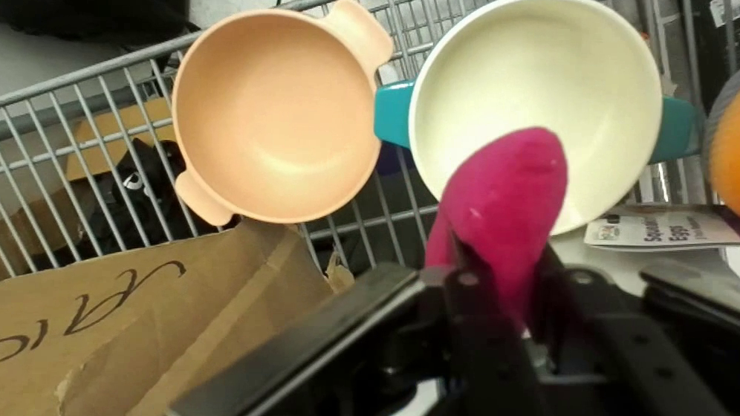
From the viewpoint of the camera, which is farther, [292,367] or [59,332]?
[59,332]

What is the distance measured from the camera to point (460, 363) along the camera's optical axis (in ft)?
0.31

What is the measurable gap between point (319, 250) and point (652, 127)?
0.23 m

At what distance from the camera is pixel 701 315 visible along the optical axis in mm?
109

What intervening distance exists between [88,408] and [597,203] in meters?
0.25

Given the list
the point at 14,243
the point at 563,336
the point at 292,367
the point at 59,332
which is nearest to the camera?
the point at 292,367

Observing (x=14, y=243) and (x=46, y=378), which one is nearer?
(x=46, y=378)

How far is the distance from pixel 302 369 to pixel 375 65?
20.4 centimetres

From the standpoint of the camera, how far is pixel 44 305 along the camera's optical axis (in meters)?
0.36

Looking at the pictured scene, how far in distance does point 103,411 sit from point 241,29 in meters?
0.20

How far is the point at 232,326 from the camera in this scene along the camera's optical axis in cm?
28.9

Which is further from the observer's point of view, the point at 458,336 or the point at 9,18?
the point at 9,18

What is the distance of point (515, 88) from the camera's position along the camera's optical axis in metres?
0.29

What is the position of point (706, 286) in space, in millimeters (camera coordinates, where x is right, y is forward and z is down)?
(75, 118, 18)

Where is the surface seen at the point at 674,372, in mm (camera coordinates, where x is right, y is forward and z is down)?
(50, 87, 27)

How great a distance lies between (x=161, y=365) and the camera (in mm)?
245

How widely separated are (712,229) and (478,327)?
19.3cm

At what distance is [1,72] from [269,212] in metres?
0.72

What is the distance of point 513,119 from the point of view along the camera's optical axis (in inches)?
11.69

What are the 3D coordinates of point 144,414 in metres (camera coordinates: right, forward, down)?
(-0.092, 0.230, 0.084)

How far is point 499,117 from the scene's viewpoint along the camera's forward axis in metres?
0.30

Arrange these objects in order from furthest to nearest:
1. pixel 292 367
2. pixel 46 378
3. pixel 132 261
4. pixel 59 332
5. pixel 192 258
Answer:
1. pixel 132 261
2. pixel 192 258
3. pixel 59 332
4. pixel 46 378
5. pixel 292 367

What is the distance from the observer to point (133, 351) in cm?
23.6
